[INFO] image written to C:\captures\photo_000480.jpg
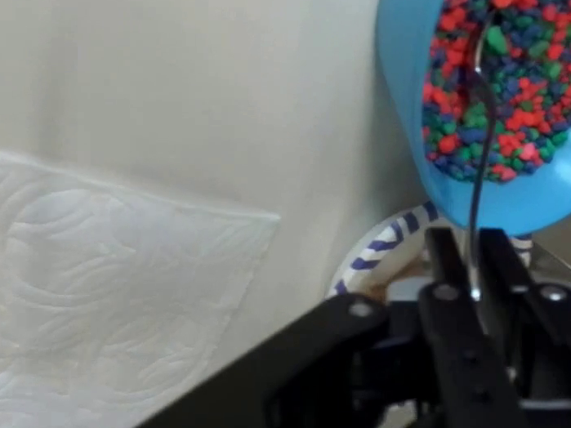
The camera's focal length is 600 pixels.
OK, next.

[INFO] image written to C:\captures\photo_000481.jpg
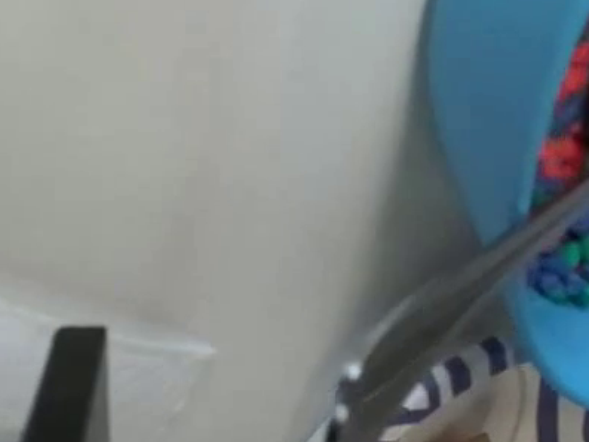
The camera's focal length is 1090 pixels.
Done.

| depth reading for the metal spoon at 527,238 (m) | 0.216 |
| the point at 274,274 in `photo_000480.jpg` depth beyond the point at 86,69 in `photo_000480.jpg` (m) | 0.092 |
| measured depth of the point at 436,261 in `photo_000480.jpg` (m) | 0.144 |
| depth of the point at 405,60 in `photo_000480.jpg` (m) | 0.200 |
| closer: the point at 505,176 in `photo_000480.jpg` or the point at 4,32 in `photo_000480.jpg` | point at 4,32 in `photo_000480.jpg` |
